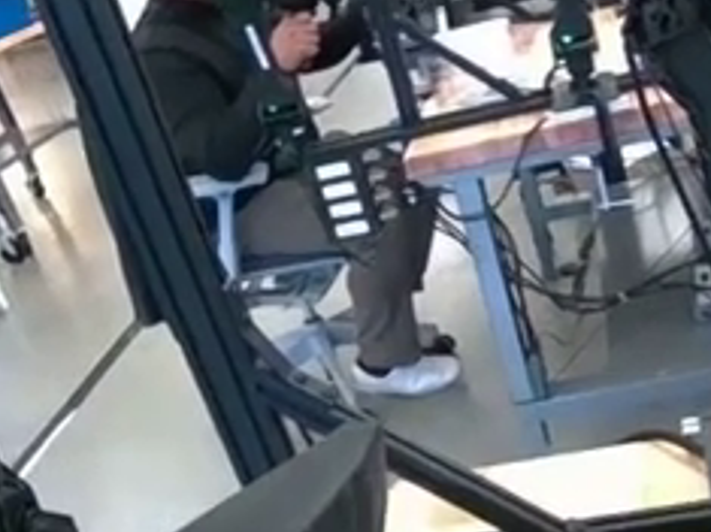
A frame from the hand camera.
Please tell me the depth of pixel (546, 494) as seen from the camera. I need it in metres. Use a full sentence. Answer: The range from the camera to pixel (546, 494) is 0.818 m.
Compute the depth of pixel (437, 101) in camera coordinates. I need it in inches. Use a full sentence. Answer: From where the picture was taken, pixel (437, 101) is about 84.8 in away.
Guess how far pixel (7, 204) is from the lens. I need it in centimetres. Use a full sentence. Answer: Pixel (7, 204) appears at a camera distance of 504.7 cm.
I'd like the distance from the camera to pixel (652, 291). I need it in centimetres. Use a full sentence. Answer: Pixel (652, 291) appears at a camera distance of 241.9 cm.
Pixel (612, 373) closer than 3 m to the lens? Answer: yes
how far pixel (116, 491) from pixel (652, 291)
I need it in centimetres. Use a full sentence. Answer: A straight line from pixel (116, 491) to pixel (652, 291) would be 154.6 cm long.
